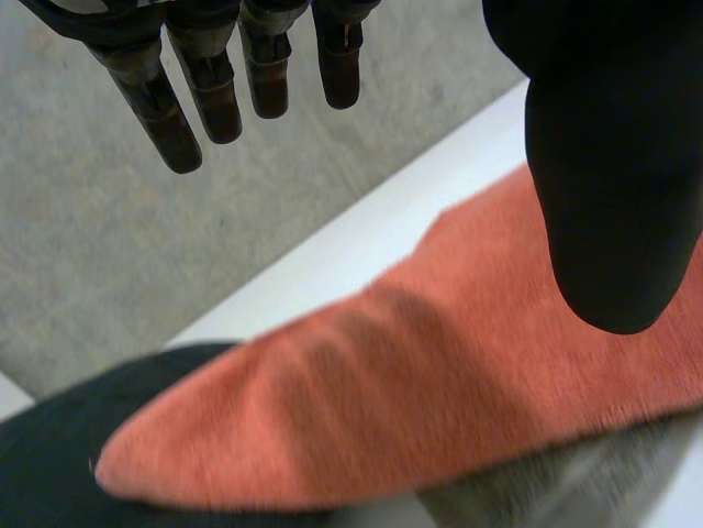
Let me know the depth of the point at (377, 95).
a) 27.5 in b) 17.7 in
a) 27.5 in
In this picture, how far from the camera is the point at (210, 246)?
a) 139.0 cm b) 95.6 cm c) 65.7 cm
c) 65.7 cm
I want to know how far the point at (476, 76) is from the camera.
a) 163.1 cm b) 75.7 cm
b) 75.7 cm
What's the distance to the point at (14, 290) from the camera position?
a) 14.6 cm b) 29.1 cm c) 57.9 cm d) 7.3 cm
c) 57.9 cm
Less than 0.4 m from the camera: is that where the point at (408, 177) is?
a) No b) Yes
a) No
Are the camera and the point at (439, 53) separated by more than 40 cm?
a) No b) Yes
b) Yes
